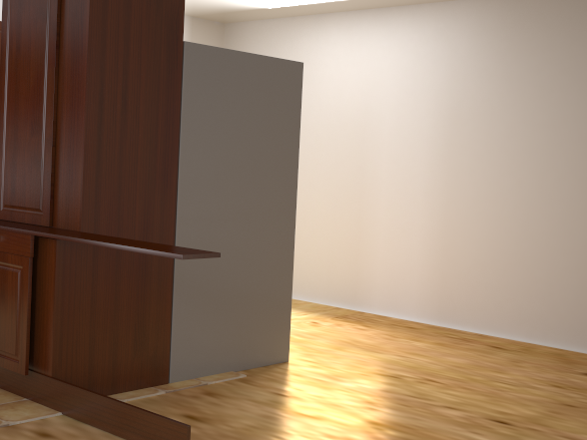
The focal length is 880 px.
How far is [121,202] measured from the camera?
167 inches

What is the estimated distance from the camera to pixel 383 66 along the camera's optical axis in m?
7.03

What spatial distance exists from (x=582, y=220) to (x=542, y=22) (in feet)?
4.63

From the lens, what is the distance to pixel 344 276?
7327 mm

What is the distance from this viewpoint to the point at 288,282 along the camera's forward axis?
5167 millimetres

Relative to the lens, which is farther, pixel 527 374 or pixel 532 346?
pixel 532 346

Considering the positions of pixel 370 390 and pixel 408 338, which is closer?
pixel 370 390

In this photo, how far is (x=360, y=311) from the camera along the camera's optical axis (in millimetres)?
7156

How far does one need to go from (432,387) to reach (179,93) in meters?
2.06

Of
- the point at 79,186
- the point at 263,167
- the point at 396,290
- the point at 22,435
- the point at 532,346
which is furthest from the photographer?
the point at 396,290

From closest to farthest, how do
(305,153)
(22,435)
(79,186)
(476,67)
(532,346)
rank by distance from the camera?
(22,435)
(79,186)
(532,346)
(476,67)
(305,153)

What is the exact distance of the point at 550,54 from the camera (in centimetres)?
608

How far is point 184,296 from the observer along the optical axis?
15.0 feet

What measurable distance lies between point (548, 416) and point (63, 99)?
2787mm

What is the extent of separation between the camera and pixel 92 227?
412 centimetres

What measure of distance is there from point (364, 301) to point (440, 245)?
87 cm

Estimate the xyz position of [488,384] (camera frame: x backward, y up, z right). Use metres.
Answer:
(-4.90, -0.91, 1.08)

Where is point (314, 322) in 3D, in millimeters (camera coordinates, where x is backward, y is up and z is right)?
(-6556, -761, 160)

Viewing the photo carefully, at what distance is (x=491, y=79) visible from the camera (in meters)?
6.39

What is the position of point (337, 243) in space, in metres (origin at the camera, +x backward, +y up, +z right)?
(-7.37, -0.20, 0.37)

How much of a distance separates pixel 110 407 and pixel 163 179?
122 cm

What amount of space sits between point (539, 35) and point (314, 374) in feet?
9.63

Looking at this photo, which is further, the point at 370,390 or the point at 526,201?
the point at 526,201
